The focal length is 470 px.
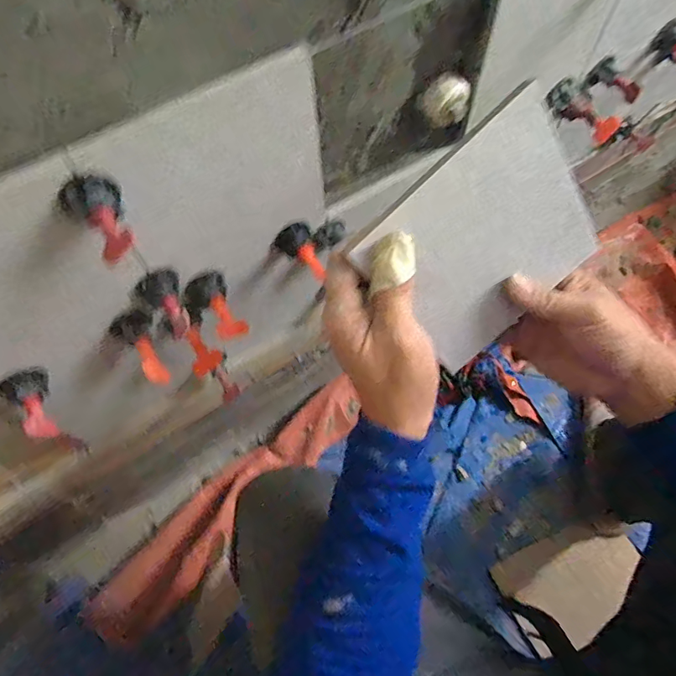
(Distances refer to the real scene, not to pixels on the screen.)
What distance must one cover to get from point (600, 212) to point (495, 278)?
87.8 cm

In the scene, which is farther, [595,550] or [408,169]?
[595,550]

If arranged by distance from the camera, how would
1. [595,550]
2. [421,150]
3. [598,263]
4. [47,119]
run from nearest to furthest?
[47,119]
[421,150]
[595,550]
[598,263]

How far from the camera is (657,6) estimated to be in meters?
0.479

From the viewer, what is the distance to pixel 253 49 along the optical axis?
0.266 m

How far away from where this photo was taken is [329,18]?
0.277m

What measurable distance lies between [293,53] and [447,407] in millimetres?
700

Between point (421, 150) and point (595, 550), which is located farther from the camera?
point (595, 550)

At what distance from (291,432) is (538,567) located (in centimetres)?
47.9

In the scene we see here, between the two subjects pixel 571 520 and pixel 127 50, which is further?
pixel 571 520

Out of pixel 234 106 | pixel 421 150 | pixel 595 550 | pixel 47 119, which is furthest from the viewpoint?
pixel 595 550

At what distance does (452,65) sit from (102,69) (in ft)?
0.873

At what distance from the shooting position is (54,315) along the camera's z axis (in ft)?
1.091

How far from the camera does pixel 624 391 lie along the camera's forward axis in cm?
35.5

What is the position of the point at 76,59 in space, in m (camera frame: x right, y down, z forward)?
(-0.124, -0.133, 0.222)

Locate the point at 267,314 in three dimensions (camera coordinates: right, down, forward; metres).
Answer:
(-0.074, -0.025, 0.488)

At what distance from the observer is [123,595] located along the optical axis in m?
0.726

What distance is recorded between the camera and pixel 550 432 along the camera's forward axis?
0.862m

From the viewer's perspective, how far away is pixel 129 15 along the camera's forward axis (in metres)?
0.223

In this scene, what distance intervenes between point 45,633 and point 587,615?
820mm

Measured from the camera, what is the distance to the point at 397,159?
0.428 m

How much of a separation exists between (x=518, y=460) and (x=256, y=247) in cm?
68.3

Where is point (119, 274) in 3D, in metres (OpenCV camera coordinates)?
(-0.153, -0.044, 0.327)
